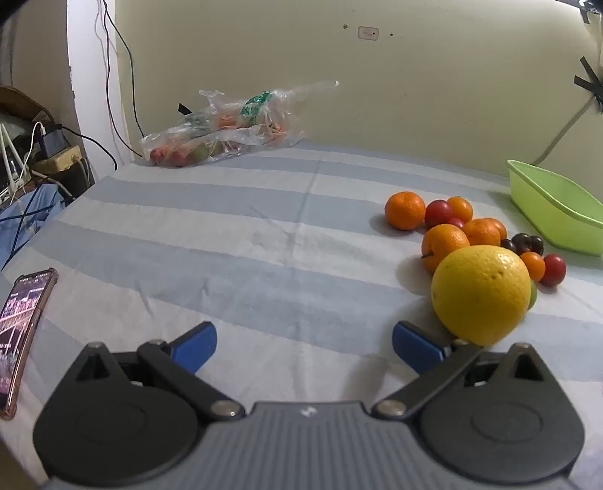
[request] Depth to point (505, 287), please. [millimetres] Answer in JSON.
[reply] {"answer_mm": 121}
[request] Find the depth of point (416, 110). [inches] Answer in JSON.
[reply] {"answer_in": 16.3}
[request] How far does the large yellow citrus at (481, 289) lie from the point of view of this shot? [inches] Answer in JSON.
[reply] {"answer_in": 5.0}
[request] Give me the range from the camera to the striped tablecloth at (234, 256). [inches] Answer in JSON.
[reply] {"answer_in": 8.7}
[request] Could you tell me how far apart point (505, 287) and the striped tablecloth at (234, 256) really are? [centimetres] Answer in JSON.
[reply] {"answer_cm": 19.3}
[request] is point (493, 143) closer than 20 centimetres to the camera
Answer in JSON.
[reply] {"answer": false}
